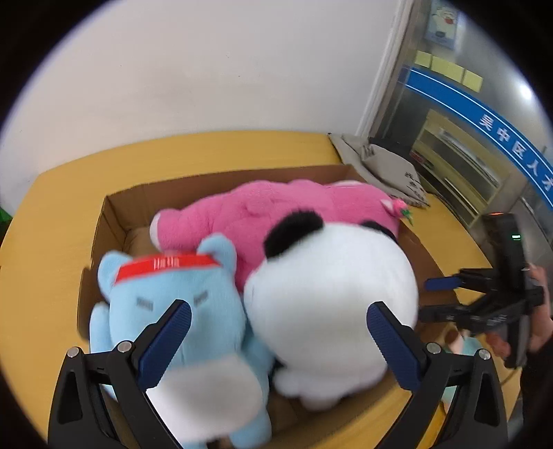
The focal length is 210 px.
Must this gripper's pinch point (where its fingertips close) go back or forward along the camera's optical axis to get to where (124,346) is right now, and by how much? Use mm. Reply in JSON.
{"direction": "back", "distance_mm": 68}

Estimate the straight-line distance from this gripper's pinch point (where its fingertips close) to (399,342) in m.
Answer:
0.079

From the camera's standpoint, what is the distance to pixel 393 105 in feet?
2.287

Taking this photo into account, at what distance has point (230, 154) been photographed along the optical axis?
1.727 ft

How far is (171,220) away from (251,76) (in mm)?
534

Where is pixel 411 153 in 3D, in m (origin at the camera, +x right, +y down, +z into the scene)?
(0.580, -0.364, 0.732)

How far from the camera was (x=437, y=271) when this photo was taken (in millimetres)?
266

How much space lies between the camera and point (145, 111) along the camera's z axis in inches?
17.45

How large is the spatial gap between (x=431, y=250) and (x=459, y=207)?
0.384 m

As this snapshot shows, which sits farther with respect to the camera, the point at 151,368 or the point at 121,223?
the point at 121,223

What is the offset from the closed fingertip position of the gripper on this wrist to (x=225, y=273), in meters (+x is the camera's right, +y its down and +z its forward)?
(-0.042, -0.005, 0.039)

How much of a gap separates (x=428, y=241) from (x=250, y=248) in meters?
0.470

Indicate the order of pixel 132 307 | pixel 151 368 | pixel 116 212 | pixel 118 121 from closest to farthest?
pixel 151 368, pixel 132 307, pixel 116 212, pixel 118 121

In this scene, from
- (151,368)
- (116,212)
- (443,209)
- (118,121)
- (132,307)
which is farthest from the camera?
(443,209)

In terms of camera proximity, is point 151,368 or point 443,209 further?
point 443,209

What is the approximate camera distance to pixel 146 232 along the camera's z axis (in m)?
0.297

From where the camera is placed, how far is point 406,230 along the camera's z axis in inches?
12.57

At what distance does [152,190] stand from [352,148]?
0.614 meters

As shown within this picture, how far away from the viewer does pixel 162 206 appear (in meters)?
0.296

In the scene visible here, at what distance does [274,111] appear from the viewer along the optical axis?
62.0cm

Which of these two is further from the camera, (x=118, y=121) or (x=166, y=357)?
(x=118, y=121)

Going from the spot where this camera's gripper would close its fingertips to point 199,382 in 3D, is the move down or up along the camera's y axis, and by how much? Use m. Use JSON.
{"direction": "down", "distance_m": 0.064}

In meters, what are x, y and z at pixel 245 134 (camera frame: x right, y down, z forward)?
(-0.103, -0.335, 0.627)

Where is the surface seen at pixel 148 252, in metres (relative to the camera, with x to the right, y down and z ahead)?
(-0.192, 0.022, 0.277)

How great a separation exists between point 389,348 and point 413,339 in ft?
0.053

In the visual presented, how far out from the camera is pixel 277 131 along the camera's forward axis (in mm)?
688

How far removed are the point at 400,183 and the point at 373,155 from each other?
0.115m
